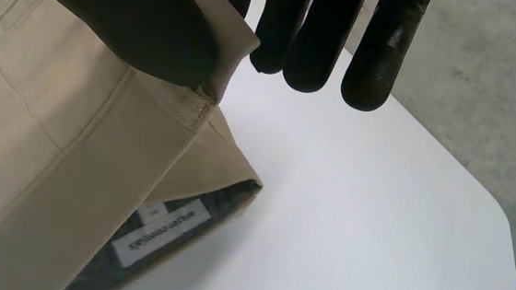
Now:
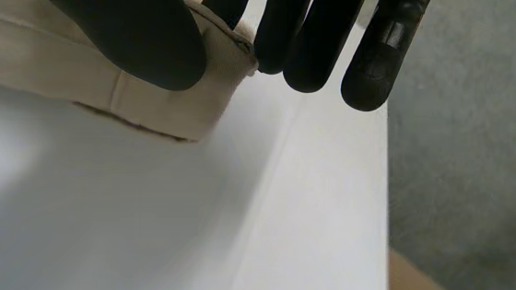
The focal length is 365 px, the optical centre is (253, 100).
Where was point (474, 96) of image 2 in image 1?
out of view
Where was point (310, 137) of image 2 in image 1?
out of view
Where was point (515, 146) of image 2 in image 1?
out of view
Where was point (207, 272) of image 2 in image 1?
out of view
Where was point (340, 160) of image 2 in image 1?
out of view
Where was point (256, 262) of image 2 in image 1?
out of view
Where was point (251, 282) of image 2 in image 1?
out of view
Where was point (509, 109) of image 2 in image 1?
out of view
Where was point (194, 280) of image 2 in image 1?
out of view
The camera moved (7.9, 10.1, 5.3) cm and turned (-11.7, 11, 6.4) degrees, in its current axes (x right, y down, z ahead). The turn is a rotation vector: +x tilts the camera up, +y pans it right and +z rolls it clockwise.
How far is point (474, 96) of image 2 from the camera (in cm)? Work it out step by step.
In image 1: out of view, so can't triangulate
Depth by eye ≈ 67.5 cm
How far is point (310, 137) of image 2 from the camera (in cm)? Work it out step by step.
In image 1: out of view, so can't triangulate
Depth by eye ≈ 33.7 cm
